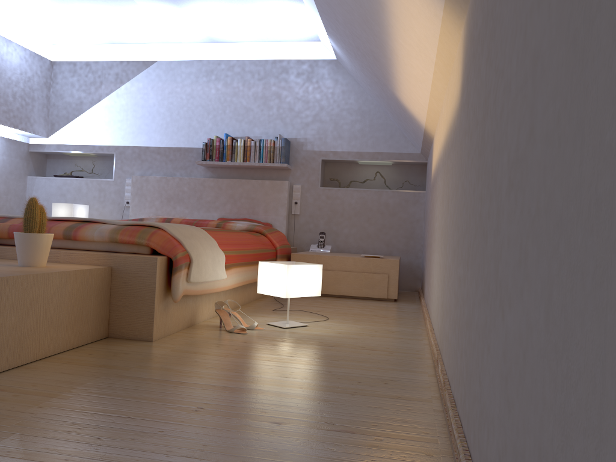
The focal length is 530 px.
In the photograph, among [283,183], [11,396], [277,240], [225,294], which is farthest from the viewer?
[283,183]

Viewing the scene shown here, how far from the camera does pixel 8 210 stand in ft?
18.2

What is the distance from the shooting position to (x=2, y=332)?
1.69 meters

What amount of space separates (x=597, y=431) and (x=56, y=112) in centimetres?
625

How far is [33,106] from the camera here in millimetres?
5512

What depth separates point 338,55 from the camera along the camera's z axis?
486 cm

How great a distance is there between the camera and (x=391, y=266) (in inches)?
163

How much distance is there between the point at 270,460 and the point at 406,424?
43cm

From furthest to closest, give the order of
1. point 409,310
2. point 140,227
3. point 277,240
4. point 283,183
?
point 283,183 > point 277,240 > point 409,310 > point 140,227

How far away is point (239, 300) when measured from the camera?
3420mm

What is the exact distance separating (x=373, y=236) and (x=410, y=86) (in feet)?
6.73

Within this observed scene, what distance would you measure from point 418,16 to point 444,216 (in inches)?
32.8

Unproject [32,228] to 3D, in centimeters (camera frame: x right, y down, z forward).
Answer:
(-107, -1, 208)

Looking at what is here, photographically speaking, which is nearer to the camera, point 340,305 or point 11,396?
point 11,396

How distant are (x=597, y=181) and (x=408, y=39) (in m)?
2.28

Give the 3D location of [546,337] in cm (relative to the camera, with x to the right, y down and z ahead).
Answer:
(26, 12, 58)

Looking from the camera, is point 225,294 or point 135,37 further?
point 135,37

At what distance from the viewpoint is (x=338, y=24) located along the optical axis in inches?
149

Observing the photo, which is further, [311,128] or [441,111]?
[311,128]

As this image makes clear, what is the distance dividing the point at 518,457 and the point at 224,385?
1.15 metres

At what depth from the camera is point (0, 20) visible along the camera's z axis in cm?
501

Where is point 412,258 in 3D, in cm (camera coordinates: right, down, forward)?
(99, 26, 503)

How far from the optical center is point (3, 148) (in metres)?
5.43
